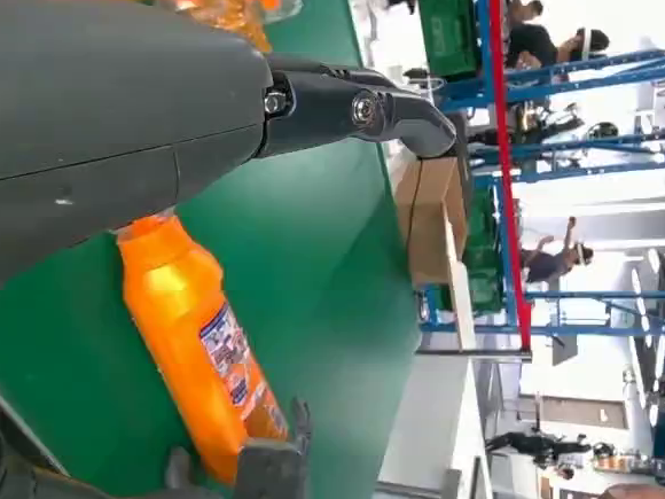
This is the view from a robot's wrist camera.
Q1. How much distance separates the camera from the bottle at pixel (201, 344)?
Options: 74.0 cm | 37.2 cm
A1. 37.2 cm

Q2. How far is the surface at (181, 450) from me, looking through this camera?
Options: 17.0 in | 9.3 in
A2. 17.0 in

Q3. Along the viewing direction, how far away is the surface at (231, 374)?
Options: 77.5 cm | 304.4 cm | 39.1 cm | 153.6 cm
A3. 39.1 cm

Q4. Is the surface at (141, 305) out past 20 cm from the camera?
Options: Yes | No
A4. Yes

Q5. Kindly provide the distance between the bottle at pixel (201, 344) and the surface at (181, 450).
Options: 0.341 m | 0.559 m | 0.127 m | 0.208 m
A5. 0.127 m

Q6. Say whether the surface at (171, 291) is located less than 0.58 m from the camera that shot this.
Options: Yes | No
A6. Yes

